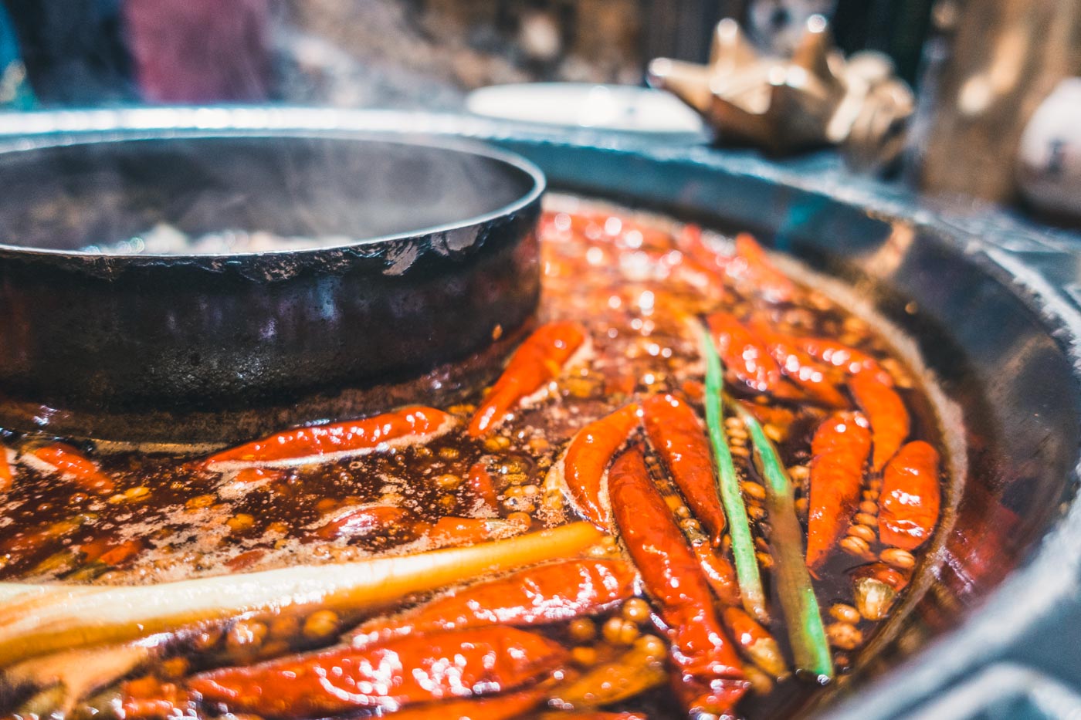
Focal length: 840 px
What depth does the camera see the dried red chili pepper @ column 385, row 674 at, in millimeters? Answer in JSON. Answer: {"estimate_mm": 160}
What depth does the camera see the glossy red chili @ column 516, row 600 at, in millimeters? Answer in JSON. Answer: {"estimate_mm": 178}
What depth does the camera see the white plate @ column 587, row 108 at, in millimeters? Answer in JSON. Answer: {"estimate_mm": 525}
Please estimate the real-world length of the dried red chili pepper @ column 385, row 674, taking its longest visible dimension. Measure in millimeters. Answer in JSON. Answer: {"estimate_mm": 72}
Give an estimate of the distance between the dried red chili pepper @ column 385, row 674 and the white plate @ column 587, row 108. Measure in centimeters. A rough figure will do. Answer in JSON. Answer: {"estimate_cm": 43}
